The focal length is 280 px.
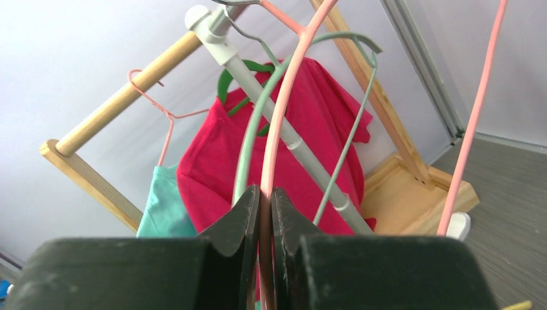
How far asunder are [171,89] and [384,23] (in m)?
0.501

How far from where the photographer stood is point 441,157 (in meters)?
0.693

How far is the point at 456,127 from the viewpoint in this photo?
0.733 metres

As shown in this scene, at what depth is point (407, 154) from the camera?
1.979ft

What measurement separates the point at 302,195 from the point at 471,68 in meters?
0.446

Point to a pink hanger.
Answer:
(281,97)

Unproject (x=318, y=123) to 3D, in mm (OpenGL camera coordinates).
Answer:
(99, 72, -567)

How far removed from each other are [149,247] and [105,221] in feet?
2.341

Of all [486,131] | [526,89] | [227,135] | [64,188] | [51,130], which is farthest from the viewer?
[486,131]

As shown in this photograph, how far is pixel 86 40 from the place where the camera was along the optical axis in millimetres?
527

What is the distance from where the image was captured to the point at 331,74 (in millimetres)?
644

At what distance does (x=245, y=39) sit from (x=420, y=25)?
15.42 inches

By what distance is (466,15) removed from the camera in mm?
508

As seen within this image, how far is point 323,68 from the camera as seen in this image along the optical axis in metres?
0.612

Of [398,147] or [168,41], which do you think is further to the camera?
[398,147]

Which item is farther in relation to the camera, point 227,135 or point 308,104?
point 308,104

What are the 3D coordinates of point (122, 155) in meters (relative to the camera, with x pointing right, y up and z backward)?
(-0.324, 0.007, -0.608)

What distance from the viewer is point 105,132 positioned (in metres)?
0.588
